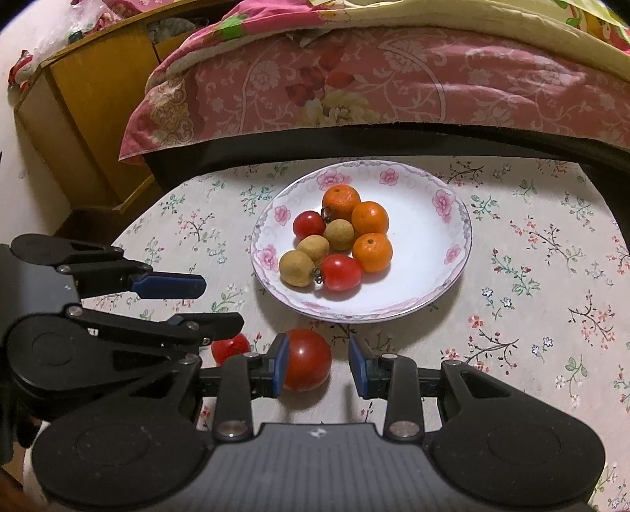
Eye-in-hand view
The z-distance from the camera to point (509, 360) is 168 millimetres.
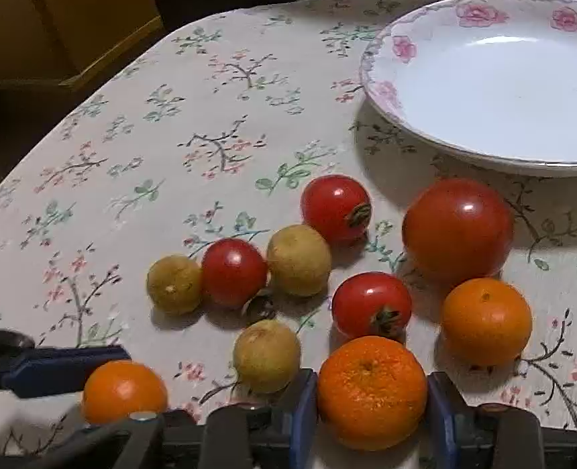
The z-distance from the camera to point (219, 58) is 377 millimetres.
